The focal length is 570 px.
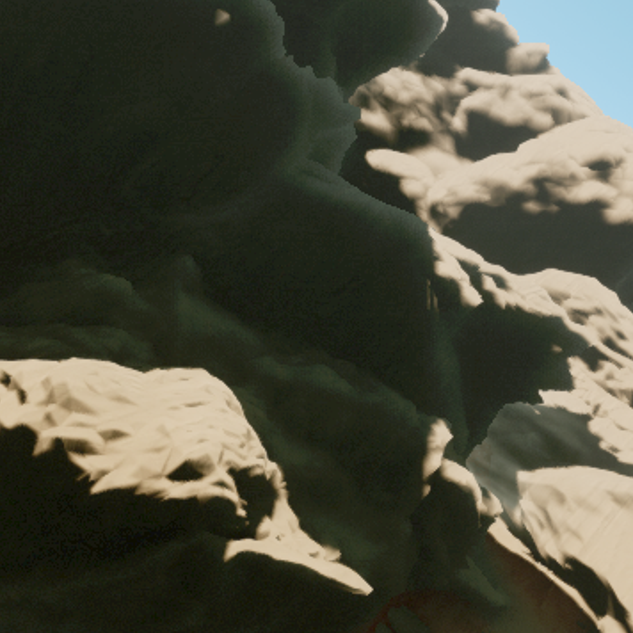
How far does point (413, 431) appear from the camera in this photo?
29.9 metres

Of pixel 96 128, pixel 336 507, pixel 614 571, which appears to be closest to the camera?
pixel 336 507

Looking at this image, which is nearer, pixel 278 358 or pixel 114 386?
pixel 114 386

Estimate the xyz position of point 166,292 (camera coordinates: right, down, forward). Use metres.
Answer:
(-6.77, -0.95, 25.60)

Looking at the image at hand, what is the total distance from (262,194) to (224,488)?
2021cm

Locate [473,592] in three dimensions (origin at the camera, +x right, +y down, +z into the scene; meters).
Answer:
(10.09, 17.88, 35.19)

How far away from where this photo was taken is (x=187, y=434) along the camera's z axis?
649 inches

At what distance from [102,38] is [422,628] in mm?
34106

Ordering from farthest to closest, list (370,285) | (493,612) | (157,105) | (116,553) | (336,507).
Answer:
(493,612) > (370,285) > (157,105) > (336,507) > (116,553)

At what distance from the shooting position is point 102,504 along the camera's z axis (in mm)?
14489

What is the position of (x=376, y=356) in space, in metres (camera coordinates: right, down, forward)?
(3.51, 2.55, 33.91)

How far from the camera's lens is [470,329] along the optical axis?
41.5 metres

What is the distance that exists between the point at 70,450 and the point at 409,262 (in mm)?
24244

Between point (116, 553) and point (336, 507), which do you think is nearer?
point (116, 553)

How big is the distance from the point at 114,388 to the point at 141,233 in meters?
16.0

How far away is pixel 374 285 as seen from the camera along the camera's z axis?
34541 mm

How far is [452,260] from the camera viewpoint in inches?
1487

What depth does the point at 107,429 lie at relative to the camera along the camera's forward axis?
15.4 meters

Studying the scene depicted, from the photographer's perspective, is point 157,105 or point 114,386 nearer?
point 114,386

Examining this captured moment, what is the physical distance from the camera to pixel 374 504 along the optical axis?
84.8ft

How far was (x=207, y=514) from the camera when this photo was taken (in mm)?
16015

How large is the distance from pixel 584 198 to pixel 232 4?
69.3 m

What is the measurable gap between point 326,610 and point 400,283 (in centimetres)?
1834
